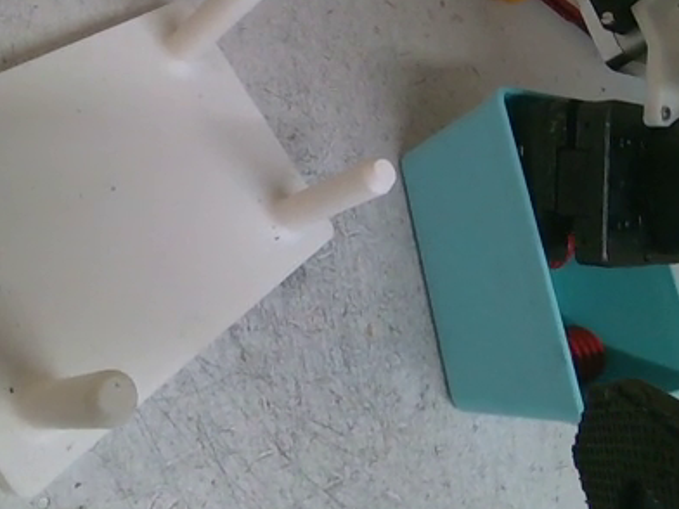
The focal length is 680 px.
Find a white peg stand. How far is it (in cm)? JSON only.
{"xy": [61, 224], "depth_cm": 22.5}
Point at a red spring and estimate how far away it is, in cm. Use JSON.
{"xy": [589, 354], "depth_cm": 34.1}
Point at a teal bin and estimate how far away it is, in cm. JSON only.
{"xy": [499, 305], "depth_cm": 29.1}
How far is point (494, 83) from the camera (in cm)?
42.4
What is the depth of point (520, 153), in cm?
29.4
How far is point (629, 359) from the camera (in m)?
0.343
